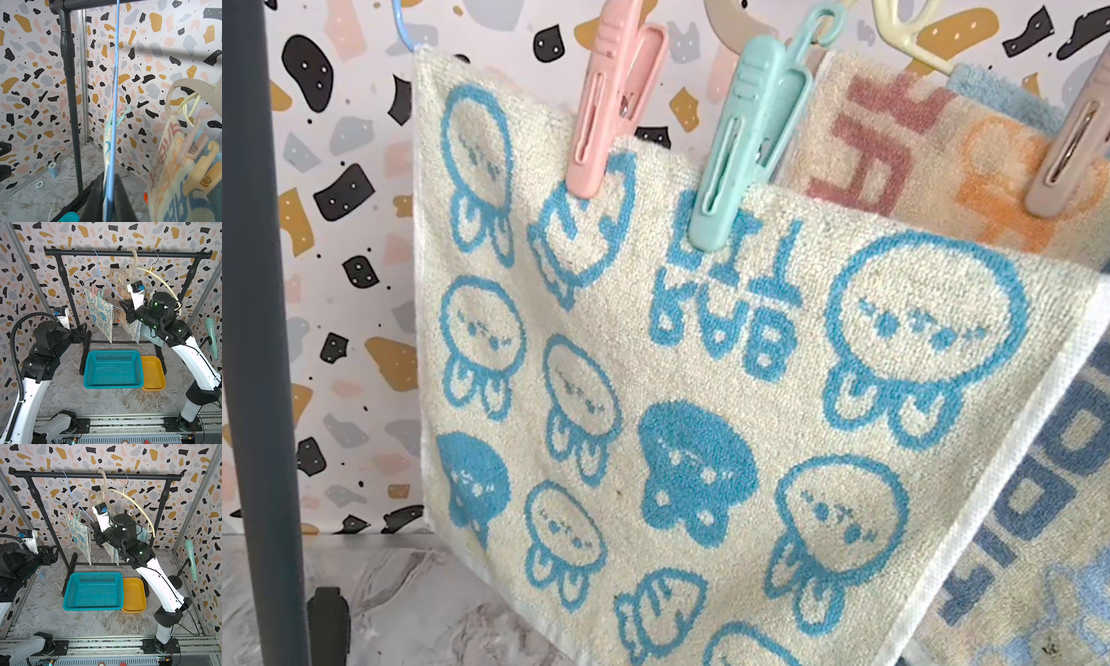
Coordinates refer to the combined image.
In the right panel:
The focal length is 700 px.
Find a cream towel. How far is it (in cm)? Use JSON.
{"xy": [659, 484], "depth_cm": 28.9}
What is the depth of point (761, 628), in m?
0.270
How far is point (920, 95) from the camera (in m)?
0.292
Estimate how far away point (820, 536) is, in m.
0.243
